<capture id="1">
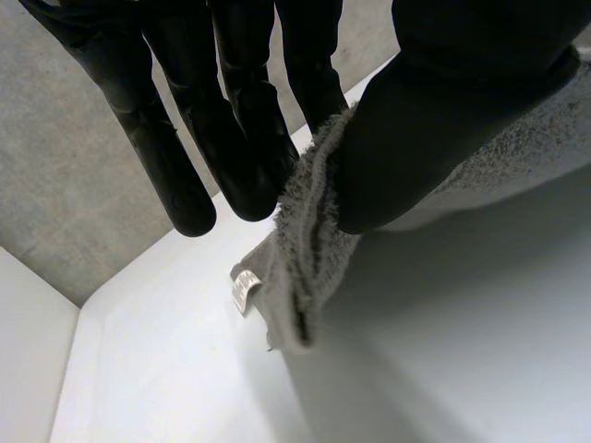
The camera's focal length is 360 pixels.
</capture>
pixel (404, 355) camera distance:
10 inches
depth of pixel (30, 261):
26 inches
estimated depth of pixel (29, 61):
23 inches
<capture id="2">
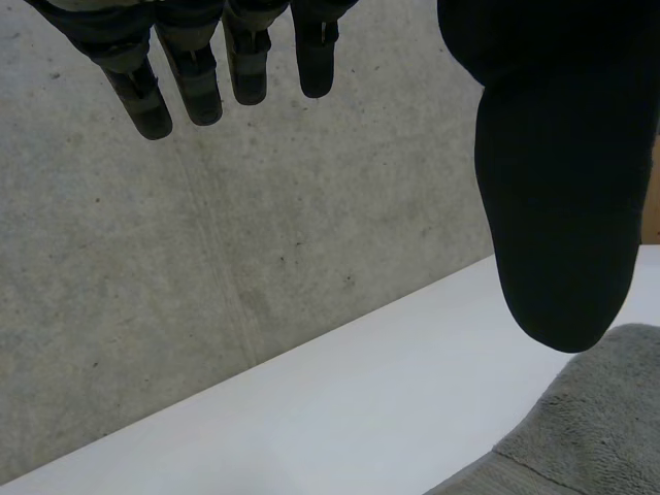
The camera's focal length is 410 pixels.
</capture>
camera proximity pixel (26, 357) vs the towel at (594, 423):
the towel at (594, 423)
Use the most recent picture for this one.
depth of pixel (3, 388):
20 inches
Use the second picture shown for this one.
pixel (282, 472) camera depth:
15 inches
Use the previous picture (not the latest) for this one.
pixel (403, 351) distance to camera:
10 inches
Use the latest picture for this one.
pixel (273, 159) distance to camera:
27 inches
